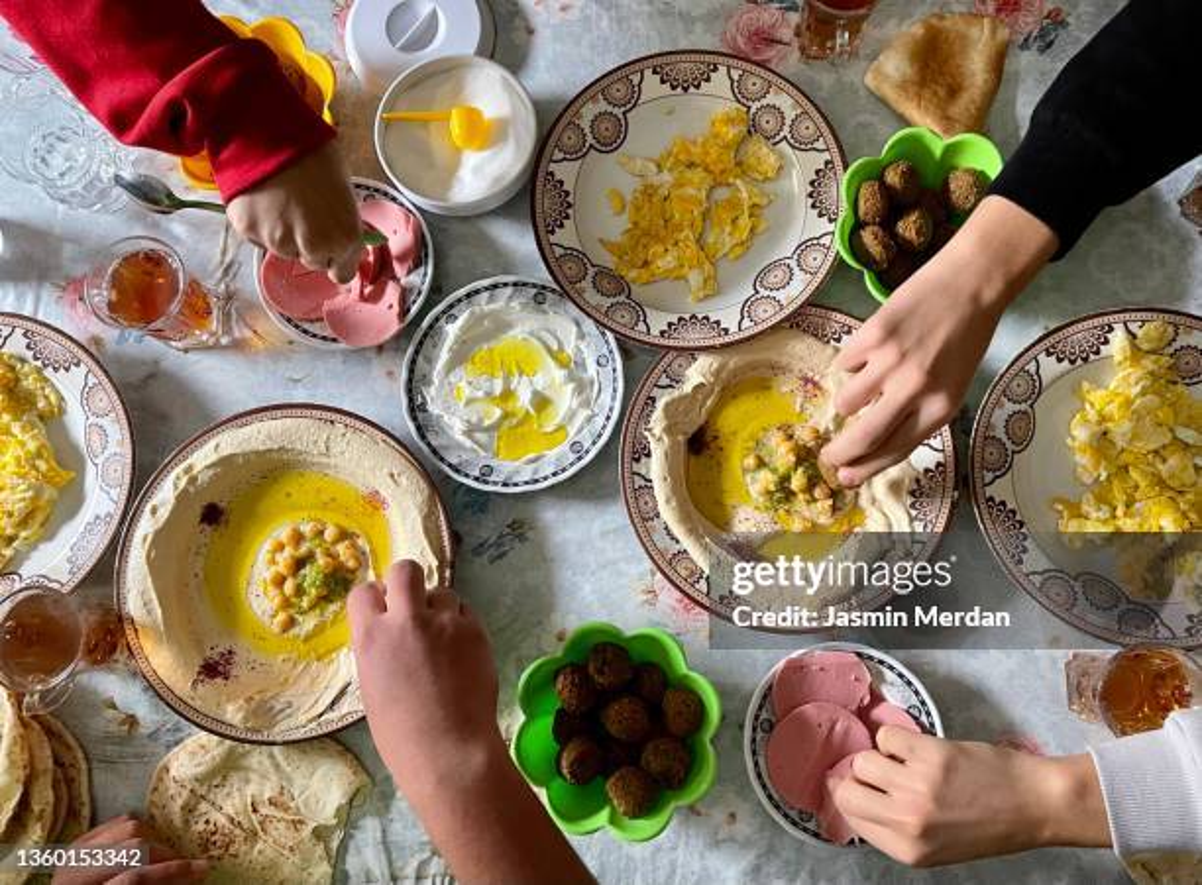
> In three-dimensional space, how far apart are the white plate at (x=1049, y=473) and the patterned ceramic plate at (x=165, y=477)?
Approx. 61.6 centimeters.
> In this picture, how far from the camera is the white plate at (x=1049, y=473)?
Approx. 91.0 centimeters.
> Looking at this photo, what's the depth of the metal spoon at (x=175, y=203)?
Approx. 96.9 centimeters.
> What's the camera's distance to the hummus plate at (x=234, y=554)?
Approx. 94.8 centimeters.
